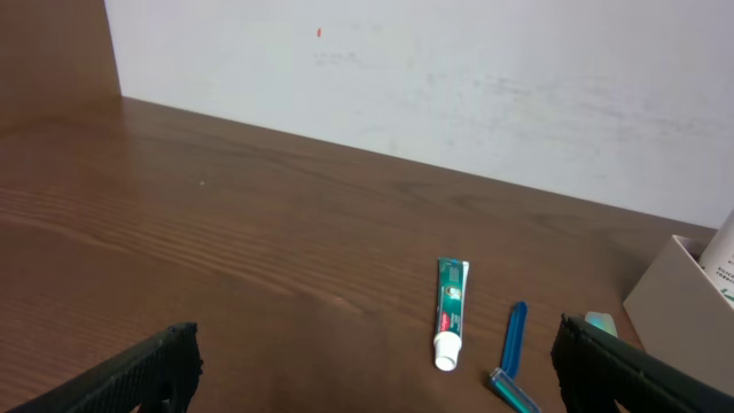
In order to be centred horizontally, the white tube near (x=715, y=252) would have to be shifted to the left.
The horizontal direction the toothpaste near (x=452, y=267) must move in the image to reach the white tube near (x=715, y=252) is right.
